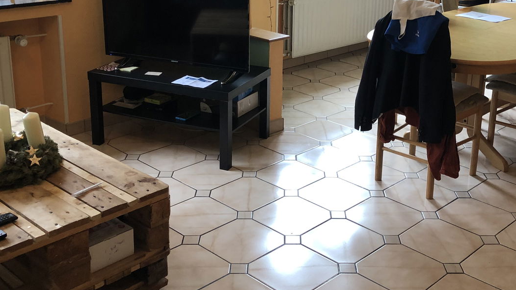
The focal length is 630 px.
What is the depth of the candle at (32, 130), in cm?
251.1
